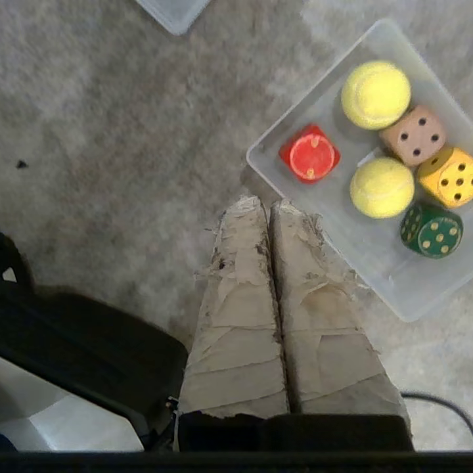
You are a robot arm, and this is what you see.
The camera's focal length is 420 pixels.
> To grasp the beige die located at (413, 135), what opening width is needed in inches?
Approximately 2.0in.
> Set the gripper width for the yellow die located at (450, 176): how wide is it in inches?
Approximately 2.1in.
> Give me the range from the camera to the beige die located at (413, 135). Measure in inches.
Approximately 16.4in.
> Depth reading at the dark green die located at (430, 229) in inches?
Approximately 17.7in.
